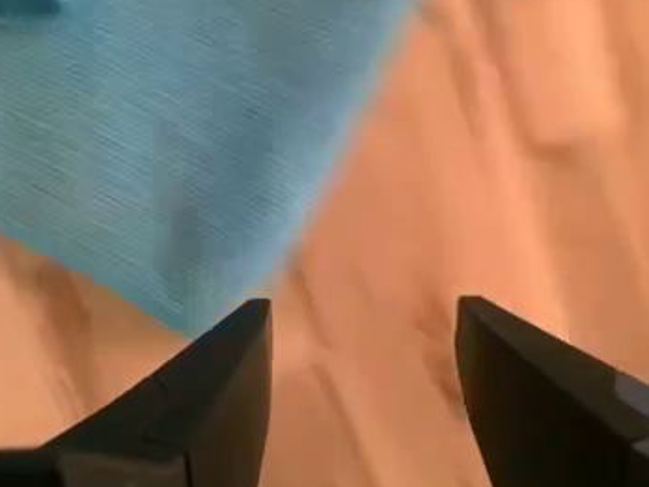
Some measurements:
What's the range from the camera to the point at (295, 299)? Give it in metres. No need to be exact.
It's roughly 0.21 m from the lens.
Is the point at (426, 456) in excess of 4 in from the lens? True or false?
true
